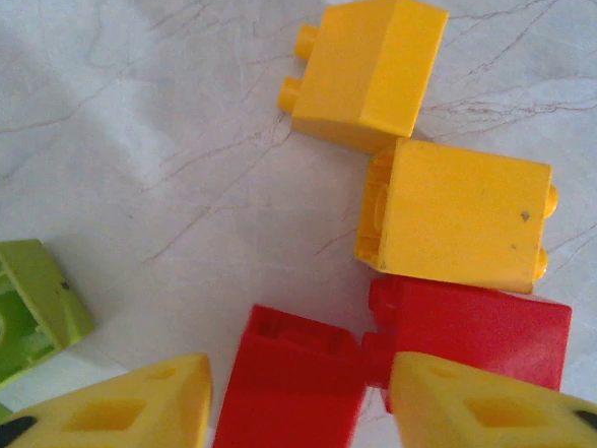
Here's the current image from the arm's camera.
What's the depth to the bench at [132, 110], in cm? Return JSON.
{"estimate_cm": 12}
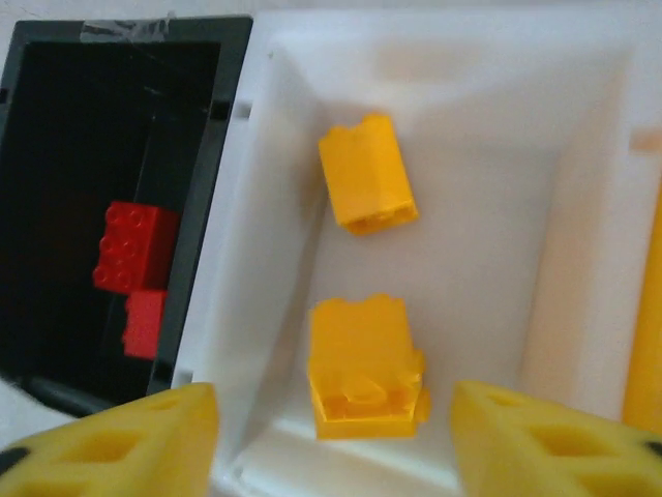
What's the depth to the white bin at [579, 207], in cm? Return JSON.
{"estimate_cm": 12}
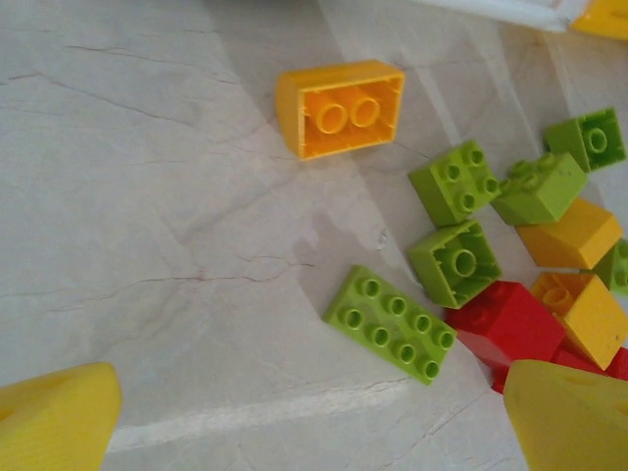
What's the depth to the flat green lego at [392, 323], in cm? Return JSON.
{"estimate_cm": 18}
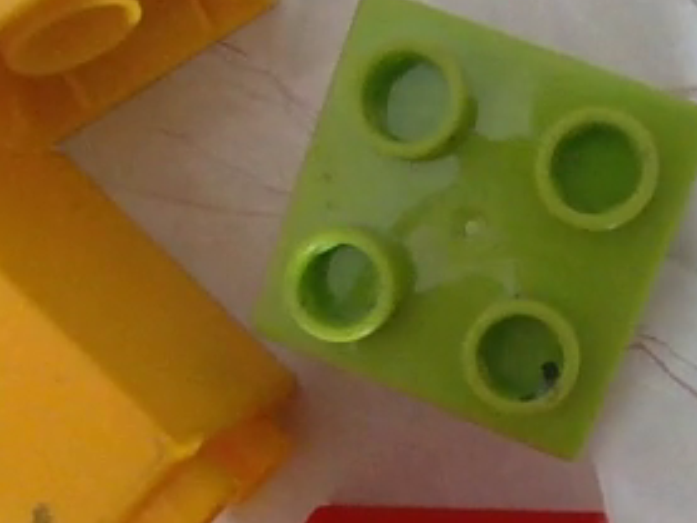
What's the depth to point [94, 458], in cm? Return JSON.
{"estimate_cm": 8}
